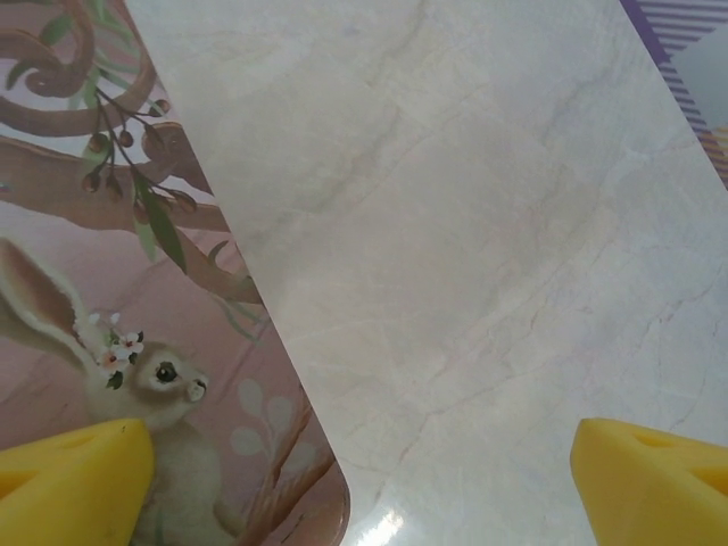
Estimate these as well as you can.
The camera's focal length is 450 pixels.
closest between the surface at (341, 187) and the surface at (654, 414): the surface at (341, 187)
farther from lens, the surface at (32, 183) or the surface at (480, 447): the surface at (480, 447)
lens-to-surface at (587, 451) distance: 8.9 cm
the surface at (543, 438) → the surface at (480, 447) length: 4.6 cm
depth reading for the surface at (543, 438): 25.4 cm
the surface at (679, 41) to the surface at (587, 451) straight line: 53.8 cm
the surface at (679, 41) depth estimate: 45.4 cm
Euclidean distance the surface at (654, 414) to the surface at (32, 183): 37.3 cm
